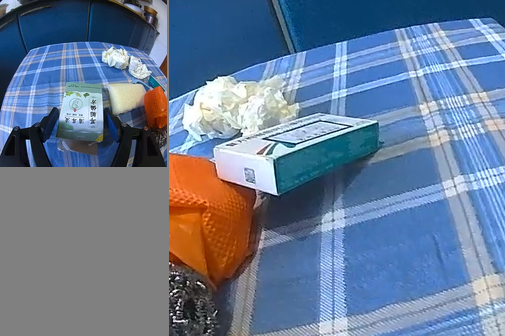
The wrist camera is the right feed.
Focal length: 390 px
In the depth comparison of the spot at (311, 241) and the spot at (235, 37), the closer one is the spot at (311, 241).
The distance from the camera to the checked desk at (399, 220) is 19 centimeters.
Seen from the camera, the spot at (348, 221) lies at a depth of 20 centimeters.
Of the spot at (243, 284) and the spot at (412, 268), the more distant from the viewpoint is the spot at (243, 284).
